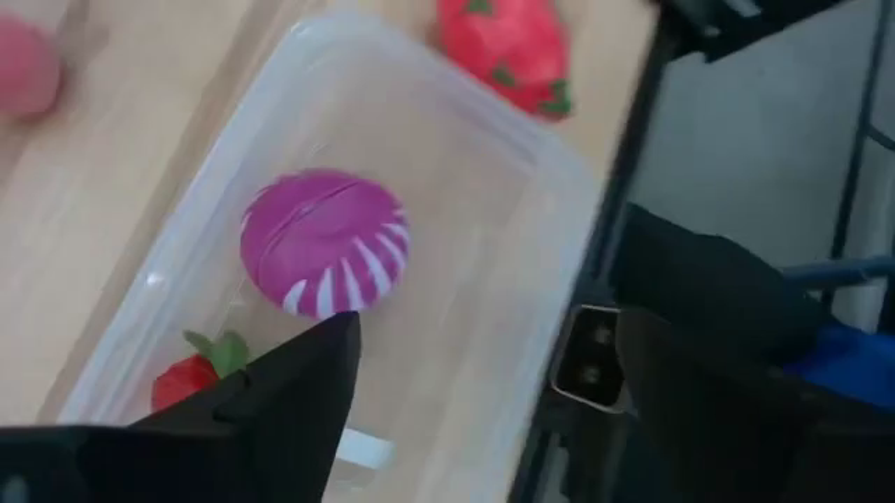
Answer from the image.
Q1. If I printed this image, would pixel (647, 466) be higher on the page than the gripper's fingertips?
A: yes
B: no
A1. B

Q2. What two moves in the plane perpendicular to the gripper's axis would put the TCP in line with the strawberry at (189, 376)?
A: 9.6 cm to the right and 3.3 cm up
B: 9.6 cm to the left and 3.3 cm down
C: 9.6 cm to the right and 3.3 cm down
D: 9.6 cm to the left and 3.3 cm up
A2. B

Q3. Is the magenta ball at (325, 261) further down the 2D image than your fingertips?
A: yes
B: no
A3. B

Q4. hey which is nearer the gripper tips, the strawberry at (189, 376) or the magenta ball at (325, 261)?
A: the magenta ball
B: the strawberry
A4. A

